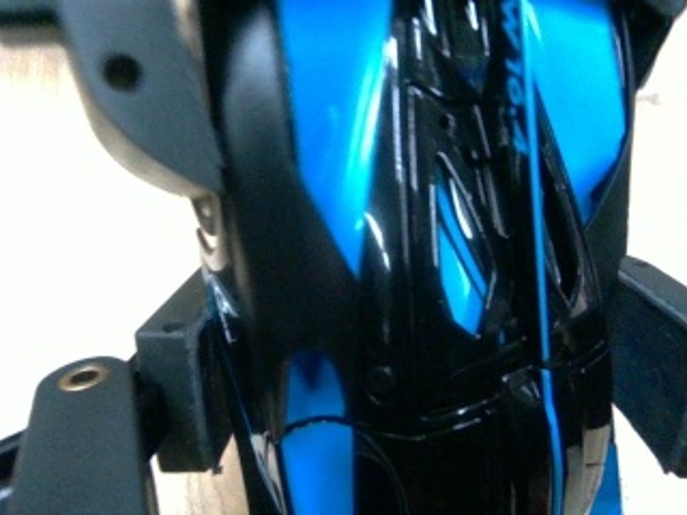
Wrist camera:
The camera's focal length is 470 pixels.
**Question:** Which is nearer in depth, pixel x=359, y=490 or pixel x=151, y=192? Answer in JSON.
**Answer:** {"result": "pixel x=359, y=490"}

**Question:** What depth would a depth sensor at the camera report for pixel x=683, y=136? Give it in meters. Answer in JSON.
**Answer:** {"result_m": 0.278}

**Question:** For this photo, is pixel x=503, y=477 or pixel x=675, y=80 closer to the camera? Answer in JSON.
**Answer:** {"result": "pixel x=503, y=477"}

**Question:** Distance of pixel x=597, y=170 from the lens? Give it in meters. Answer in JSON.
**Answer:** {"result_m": 0.058}

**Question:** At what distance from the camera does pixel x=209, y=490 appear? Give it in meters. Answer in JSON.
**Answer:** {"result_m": 0.098}

